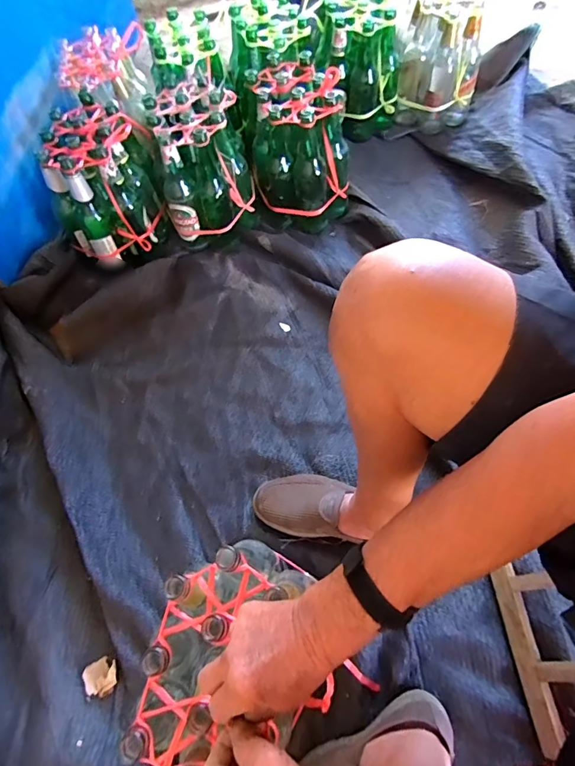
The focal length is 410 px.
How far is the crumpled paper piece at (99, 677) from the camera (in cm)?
64.6
